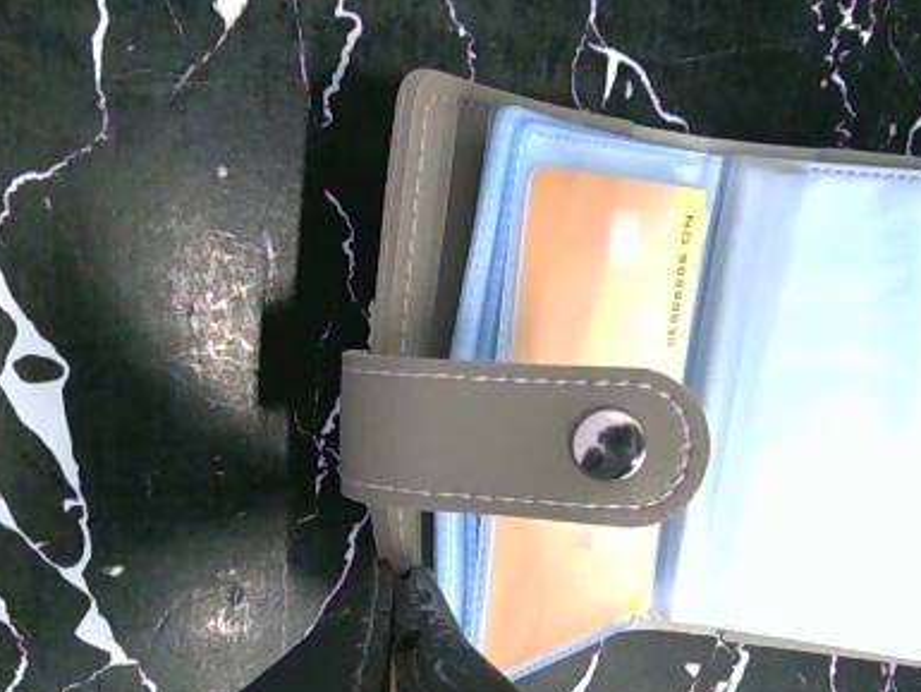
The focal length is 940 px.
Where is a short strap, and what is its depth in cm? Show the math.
Pixel: (438, 432)
Edges: (343, 430), (706, 452)
Size in pixels = sqrt((706 - 343)^2 + (452 - 430)^2) = 364 px
Real size: about 5.0 cm
Distance from the camera = focal length * real size / size in pixels = 940 * 5.0 / 364 = 12.9 cm
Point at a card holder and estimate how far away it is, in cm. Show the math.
Pixel: (855, 262)
Edges: (701, 629), (774, 149)
Size in pixels = sqrt((774 - 701)^2 + (629 - 149)^2) = 486 px
Real size: about 9.7 cm
Distance from the camera = focal length * real size / size in pixels = 940 * 9.7 / 486 = 18.8 cm
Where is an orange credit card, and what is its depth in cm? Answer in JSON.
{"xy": [608, 276], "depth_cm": 16.0}
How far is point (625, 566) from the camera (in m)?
0.185
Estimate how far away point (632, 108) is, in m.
0.176
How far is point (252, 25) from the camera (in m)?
0.148
